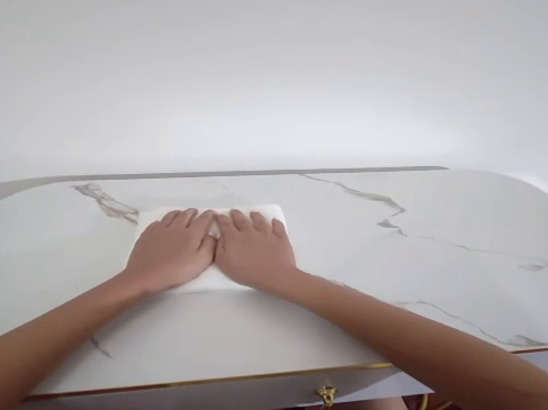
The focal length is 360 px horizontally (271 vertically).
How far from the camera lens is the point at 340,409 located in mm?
483

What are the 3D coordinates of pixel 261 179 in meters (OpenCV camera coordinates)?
(-0.019, -0.052, 0.593)

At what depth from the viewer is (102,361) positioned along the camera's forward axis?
11.55 inches

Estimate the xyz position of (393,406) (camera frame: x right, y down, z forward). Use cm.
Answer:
(17.8, 39.5, 48.2)

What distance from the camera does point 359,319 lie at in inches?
11.27

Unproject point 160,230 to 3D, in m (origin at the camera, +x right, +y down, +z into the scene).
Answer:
(-0.127, 0.039, 0.409)

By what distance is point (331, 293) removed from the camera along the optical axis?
309mm

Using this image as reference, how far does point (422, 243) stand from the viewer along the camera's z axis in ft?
1.482

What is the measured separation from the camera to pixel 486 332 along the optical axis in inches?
12.66

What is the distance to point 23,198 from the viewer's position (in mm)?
539

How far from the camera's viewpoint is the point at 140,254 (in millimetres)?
373

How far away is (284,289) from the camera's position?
319 mm
